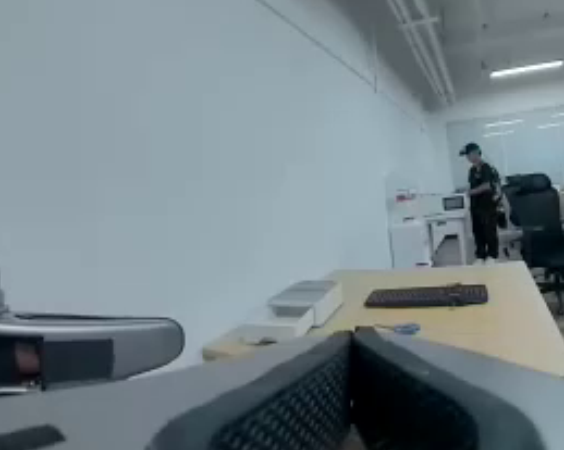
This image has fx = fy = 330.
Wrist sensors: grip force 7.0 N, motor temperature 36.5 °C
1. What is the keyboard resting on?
A light wooden table
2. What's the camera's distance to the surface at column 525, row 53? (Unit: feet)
Roughly 13.2ft
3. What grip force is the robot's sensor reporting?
7.0 N
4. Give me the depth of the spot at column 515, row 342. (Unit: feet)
Roughly 2.2ft
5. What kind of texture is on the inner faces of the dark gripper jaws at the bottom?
Grid
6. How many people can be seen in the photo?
There is one person.
